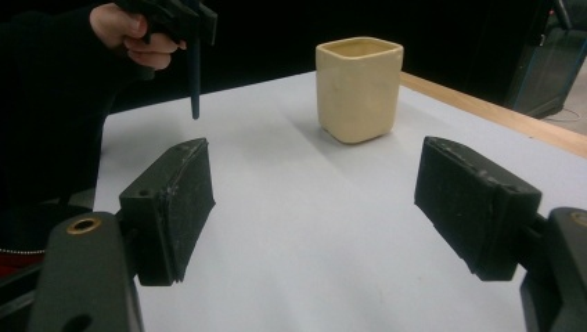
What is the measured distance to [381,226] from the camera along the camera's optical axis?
266 millimetres

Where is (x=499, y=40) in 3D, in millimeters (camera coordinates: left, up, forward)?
(-874, 531, 1267)

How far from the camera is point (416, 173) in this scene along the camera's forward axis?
0.326 m

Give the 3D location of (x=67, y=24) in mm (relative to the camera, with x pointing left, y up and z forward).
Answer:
(230, 144, 304)

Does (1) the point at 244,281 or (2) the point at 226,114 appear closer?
(1) the point at 244,281

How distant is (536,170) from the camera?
316mm

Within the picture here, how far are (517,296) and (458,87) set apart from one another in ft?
4.582

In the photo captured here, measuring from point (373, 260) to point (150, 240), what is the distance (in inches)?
7.97

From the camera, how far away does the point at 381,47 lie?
369mm

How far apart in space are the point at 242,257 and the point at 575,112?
253.8 centimetres

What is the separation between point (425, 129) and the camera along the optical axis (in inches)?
15.94

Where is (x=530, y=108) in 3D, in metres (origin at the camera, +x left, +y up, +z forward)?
(-1.350, 0.325, 1.694)

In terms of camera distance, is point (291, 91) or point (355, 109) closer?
point (355, 109)

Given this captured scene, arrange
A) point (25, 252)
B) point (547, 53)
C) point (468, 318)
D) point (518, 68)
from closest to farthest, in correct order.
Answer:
point (468, 318) < point (25, 252) < point (518, 68) < point (547, 53)

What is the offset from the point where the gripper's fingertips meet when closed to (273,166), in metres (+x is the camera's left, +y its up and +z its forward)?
(0.032, 0.005, 0.246)

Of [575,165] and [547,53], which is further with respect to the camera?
[547,53]

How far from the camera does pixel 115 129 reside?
0.478m

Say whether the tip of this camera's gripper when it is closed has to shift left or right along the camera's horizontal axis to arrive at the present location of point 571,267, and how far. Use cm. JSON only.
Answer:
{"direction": "right", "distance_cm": 4.0}

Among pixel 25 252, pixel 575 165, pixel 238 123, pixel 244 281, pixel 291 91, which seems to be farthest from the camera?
pixel 291 91

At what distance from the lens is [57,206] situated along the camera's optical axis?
345 millimetres

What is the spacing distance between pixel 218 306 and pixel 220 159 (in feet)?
0.659

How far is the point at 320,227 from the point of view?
0.886 ft

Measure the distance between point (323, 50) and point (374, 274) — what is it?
250 mm

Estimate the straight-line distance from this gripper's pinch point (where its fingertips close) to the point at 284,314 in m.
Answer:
0.133

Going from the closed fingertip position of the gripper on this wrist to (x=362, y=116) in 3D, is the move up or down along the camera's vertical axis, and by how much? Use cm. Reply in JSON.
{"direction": "up", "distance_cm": 6.4}

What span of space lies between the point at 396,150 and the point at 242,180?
0.617 feet

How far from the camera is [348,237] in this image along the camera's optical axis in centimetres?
25.8
